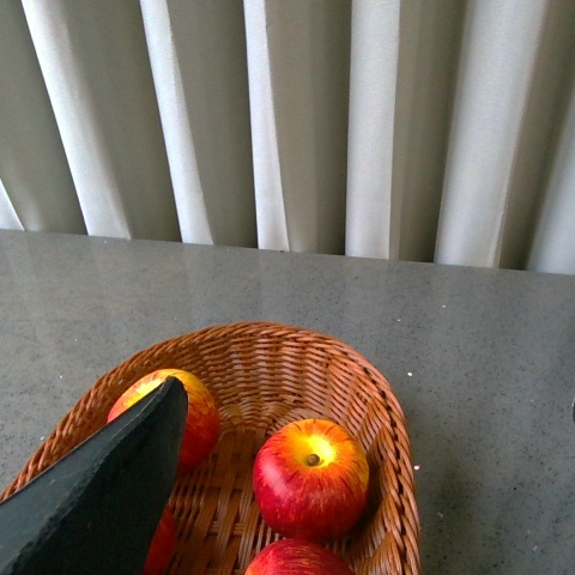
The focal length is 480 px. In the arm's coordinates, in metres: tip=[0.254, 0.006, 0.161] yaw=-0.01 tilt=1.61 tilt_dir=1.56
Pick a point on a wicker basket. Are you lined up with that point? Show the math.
Wicker basket: pixel (273, 374)
Where the gripper would land if lowered vertically: below the picture
Error right in the picture ≈ -0.055 m
Error up in the picture ≈ 0.257 m
Picture right, in the arm's axes = (cos(yaw), sin(yaw)) = (cos(-0.01), sin(-0.01)) = (1.000, -0.010)
Picture up, in the arm's axes = (-sin(yaw), cos(yaw)) = (0.010, 1.000)
Move = error right × picture right + error up × picture up = -0.055 × (1.000, -0.010) + 0.257 × (0.010, 1.000) = (-0.052, 0.258) m
New position = tip + move = (0.254, 0.006) + (-0.052, 0.258) = (0.202, 0.264) m
Length of the move = √((-0.052)² + 0.258²) = 0.263 m
Lined up (within 0.02 m)? 0.263 ≥ 0.02, so no
